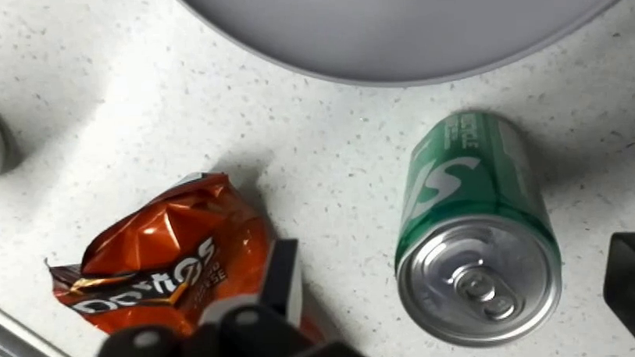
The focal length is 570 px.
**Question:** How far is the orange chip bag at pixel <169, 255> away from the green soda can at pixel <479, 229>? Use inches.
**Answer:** 6.2

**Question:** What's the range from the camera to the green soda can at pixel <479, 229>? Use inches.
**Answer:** 7.1

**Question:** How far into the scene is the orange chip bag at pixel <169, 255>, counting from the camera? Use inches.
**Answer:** 11.0

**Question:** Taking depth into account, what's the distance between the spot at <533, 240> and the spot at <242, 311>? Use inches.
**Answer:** 4.1

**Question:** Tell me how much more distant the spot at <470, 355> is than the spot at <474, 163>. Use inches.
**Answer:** 4.8

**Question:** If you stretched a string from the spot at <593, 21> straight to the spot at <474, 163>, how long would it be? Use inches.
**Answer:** 3.7

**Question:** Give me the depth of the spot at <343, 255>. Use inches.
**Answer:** 12.6

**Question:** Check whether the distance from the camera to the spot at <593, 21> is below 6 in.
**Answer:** Nope

